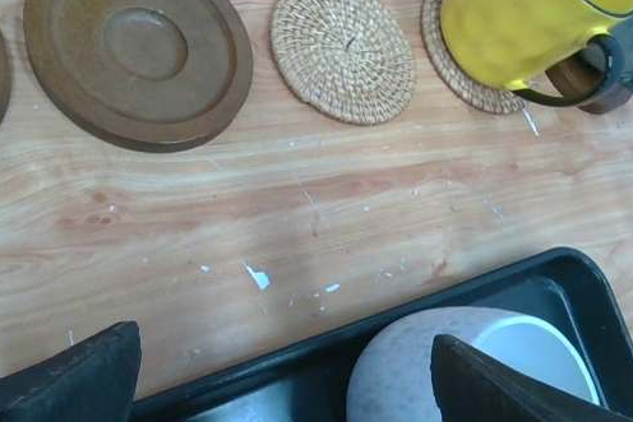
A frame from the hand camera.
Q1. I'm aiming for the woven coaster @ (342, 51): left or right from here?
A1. right

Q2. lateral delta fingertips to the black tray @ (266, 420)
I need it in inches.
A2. left 0.4 inches

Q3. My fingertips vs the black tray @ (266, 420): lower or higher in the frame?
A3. higher

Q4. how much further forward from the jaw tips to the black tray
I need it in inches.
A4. 0.7 inches

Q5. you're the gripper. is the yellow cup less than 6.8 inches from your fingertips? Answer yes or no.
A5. no

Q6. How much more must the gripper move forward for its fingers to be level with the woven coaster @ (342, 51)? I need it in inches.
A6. 8.4 inches

